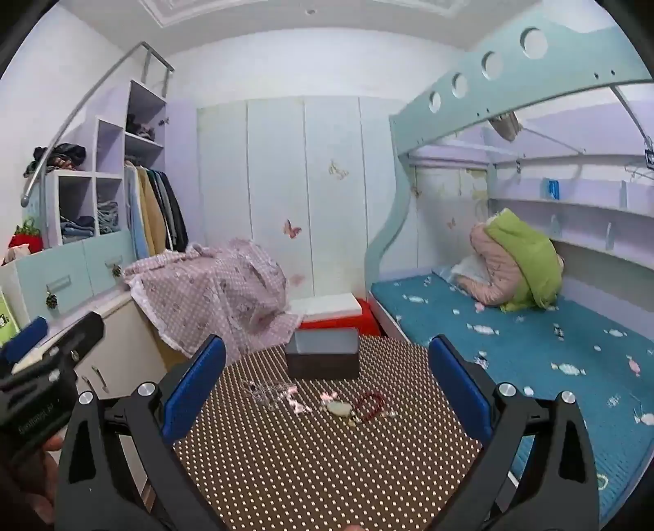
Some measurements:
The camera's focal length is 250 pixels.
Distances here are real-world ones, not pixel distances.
point-to-point distance point (210, 75)–point (452, 108): 1.67 m
point (150, 245) depth value: 1.09 m
depth order point (210, 75) vs point (157, 428) - farther: point (210, 75)
depth of point (245, 59): 1.35 m
front-most of point (268, 65), point (452, 108): point (452, 108)
dist point (150, 245) to point (157, 428): 1.37 m
